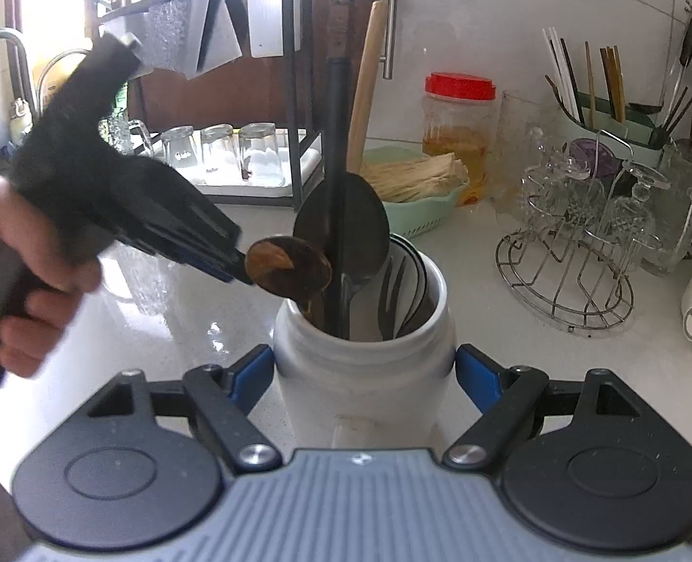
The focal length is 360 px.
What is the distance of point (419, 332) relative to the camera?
0.111m

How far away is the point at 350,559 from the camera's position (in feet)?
0.118

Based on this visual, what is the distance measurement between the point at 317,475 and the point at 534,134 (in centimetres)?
43.9

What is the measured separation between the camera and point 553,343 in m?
0.280

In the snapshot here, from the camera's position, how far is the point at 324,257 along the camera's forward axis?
0.347 feet

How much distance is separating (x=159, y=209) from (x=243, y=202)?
0.313 metres

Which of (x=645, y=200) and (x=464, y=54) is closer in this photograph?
(x=645, y=200)

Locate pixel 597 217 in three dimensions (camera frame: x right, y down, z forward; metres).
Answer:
(0.275, -0.067, 0.318)

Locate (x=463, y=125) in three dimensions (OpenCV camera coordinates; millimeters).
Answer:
(148, -196, 407)

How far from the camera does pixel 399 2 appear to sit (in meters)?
0.382

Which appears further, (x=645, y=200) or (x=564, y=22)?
(x=564, y=22)

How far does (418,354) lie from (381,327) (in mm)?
20

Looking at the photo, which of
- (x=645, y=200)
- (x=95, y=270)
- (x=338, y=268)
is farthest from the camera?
(x=645, y=200)

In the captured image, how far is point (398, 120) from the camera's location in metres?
0.505

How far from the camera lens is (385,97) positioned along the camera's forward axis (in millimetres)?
482

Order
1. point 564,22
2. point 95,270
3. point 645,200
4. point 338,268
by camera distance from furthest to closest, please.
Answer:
point 564,22 > point 645,200 > point 95,270 > point 338,268

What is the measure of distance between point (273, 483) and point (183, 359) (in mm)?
261

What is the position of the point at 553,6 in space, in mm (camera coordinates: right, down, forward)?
(288, -385, 327)

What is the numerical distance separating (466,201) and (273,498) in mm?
469

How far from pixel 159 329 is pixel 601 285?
463mm

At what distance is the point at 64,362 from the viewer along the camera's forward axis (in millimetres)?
261

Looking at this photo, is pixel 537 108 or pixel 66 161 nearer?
pixel 66 161

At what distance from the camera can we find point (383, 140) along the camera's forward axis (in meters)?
0.532
